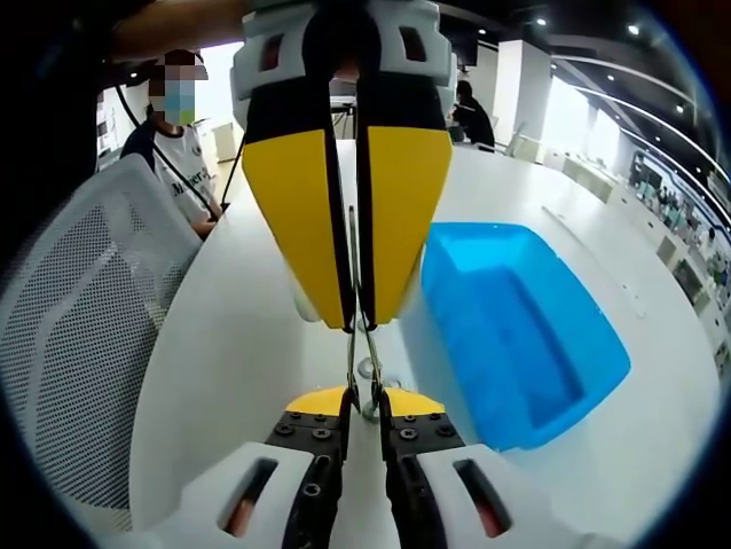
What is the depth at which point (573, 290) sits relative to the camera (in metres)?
0.142

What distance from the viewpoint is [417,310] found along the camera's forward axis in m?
0.185

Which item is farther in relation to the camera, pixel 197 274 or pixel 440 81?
pixel 197 274

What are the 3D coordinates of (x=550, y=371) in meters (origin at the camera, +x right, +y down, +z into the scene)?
(0.142, 0.074, 0.135)

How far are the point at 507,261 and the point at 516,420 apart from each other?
0.172 meters

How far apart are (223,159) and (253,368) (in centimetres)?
427.0

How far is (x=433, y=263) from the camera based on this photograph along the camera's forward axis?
0.565 feet

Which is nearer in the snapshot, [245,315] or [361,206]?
[361,206]

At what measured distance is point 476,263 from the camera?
0.208 m

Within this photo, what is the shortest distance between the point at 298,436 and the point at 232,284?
17.5 centimetres

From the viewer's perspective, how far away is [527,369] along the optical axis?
0.139 m

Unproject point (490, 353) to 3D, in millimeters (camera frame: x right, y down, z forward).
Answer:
(63, 39, 105)

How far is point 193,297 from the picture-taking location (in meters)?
0.186

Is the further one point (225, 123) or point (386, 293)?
point (225, 123)

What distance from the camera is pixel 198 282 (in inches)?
7.90

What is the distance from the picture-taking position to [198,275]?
208 mm

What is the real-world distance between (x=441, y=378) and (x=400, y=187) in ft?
0.434

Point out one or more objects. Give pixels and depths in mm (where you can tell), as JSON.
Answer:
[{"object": "container", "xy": [520, 334], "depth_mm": 163}, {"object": "mesh chair", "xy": [80, 344]}]
